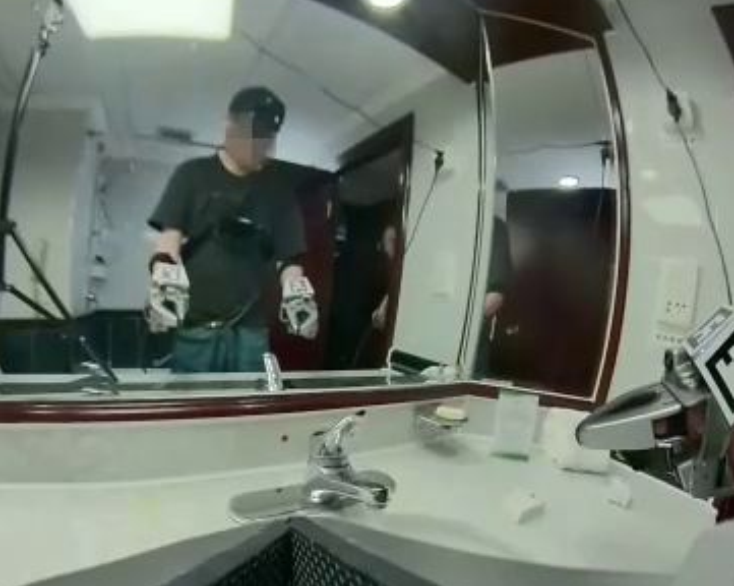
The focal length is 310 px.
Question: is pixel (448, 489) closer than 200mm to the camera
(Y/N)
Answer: N.

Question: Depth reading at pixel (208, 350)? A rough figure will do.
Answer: 977mm.

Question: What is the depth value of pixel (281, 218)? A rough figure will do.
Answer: 1117mm.

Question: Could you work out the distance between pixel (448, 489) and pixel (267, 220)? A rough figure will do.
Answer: 992mm.

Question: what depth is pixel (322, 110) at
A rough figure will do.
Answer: 1708mm.

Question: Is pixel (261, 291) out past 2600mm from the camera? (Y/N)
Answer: N.

